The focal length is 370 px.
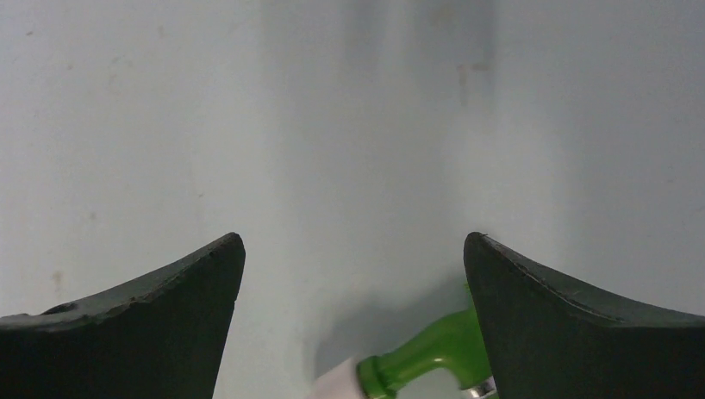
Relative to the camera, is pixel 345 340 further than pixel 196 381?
Yes

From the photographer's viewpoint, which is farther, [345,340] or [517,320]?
[345,340]

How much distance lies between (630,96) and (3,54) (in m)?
0.524

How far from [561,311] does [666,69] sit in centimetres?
18.7

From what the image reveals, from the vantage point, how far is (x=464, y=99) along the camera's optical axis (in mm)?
221

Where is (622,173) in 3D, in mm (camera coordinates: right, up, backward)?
(144, 14, -195)

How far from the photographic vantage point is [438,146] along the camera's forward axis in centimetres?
22.6

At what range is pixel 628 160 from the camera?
19.4 cm

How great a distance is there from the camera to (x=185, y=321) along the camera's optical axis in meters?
0.101

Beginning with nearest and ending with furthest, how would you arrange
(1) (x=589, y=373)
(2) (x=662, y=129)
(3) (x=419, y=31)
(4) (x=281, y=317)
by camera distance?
(1) (x=589, y=373) → (2) (x=662, y=129) → (3) (x=419, y=31) → (4) (x=281, y=317)

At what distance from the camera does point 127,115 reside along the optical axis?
0.307 meters

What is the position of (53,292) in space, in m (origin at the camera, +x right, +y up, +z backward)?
(-0.269, -0.084, -0.332)

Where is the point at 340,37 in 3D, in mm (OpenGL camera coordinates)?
(-8, 109, -247)

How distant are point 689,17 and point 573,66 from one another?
0.056 metres

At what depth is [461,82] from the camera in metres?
0.222

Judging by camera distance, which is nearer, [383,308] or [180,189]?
[383,308]

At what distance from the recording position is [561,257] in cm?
20.4

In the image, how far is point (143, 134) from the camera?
30.1cm

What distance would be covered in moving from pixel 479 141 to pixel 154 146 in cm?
24.7

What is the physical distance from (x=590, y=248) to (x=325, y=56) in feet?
0.654

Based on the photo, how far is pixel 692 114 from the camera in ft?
0.609

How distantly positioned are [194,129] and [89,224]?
0.443ft

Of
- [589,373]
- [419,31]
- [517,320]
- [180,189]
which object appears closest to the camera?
[589,373]
